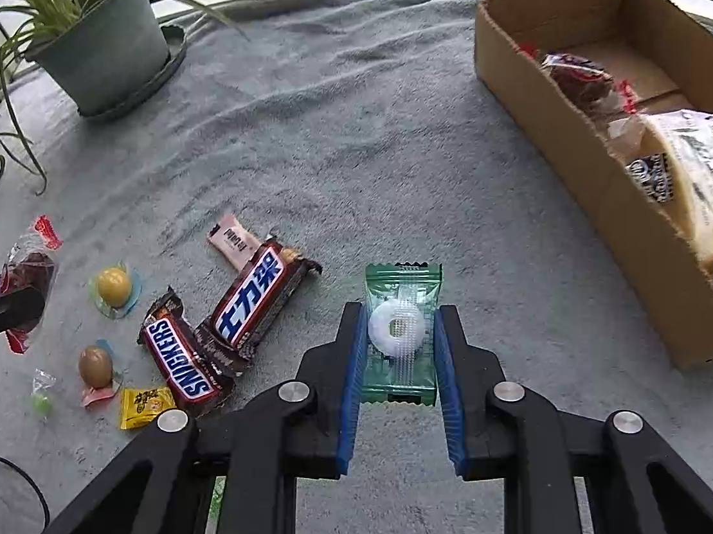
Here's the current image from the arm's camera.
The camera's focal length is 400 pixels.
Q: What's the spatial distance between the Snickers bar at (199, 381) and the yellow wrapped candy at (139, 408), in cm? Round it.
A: about 5 cm
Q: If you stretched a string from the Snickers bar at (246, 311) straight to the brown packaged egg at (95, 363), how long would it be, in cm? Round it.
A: about 12 cm
